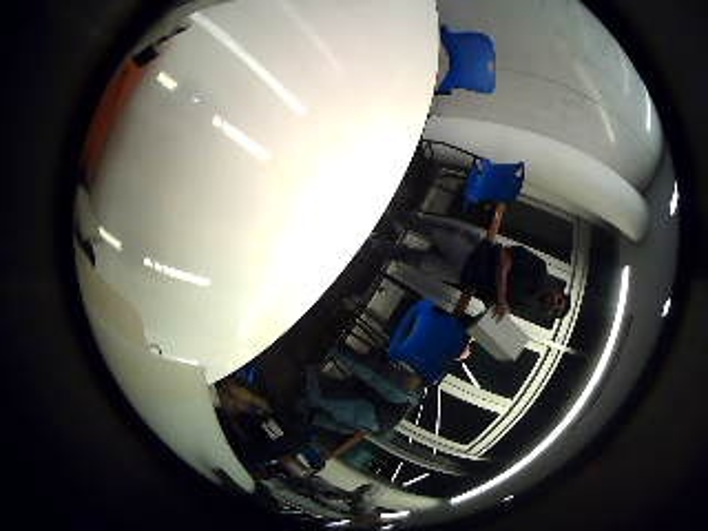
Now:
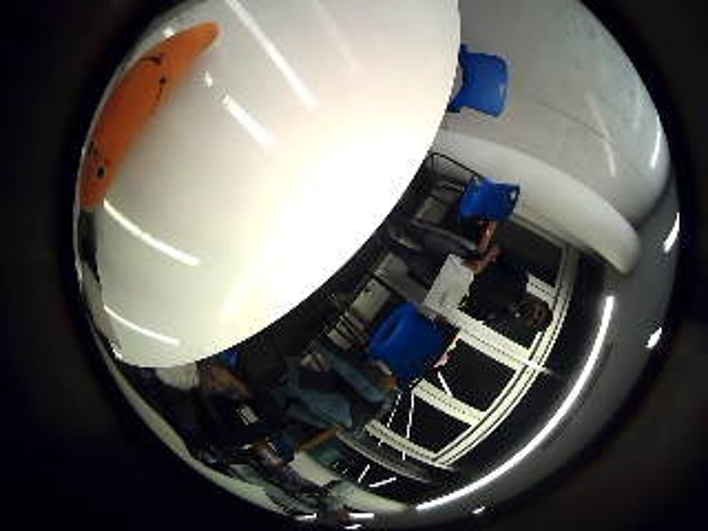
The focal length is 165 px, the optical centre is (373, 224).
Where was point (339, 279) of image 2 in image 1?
[348, 282]
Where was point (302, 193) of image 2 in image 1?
[273, 191]
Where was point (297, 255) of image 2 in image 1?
[282, 267]
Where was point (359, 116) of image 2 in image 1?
[333, 92]
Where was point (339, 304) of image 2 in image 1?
[354, 306]
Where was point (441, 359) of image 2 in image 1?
[464, 352]
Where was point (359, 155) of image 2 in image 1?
[340, 138]
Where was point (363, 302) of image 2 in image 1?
[379, 301]
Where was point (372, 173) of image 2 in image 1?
[361, 159]
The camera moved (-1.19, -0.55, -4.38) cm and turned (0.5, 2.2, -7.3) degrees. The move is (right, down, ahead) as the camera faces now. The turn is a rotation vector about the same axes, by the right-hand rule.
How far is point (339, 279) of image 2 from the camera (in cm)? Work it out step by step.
Same point in image 1: (348, 282)
Lens distortion: small
Without the rotation = (348, 282) rotated by (-0.5, -2.2, 7.3) degrees = (334, 280)
Shift in x = 334 − 339 = -5 px, too small to triangulate
Depth ≈ 168.3 cm
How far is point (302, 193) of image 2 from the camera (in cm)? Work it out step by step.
Same point in image 1: (273, 191)
Lens distortion: too large to triangulate
Depth ≈ 17.5 cm
